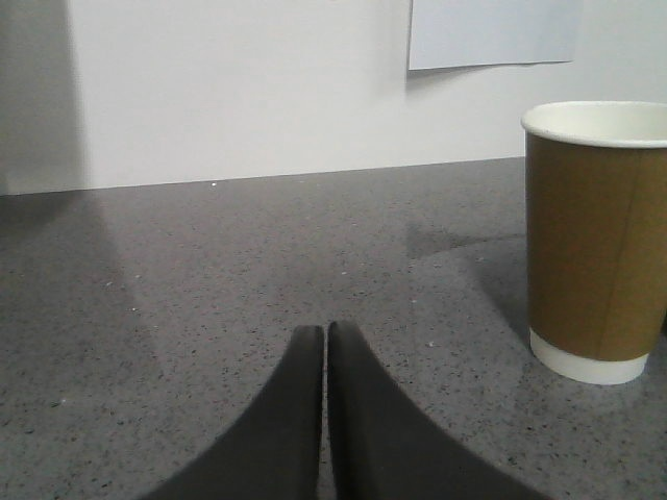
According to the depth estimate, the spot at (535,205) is 0.258 m from the camera.
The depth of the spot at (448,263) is 0.393 m.
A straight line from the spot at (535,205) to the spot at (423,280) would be 0.126 m long.
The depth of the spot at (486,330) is 0.308 m.
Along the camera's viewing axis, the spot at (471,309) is 0.330 m out.
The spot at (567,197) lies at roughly 0.235 m from the camera.
